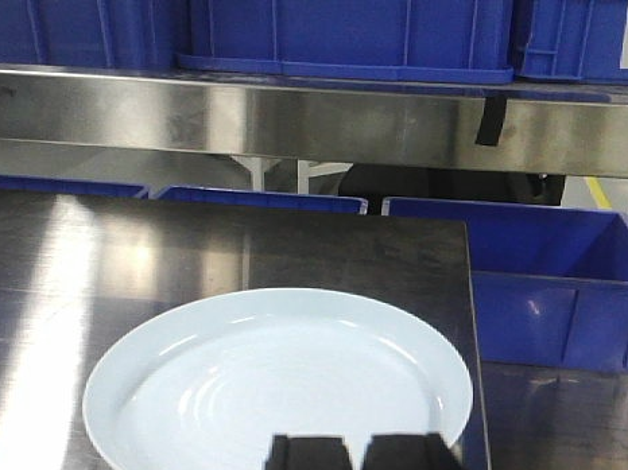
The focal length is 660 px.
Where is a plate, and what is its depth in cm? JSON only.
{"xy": [189, 396], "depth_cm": 34.1}
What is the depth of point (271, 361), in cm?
36.9
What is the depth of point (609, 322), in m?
0.942
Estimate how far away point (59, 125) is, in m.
0.575
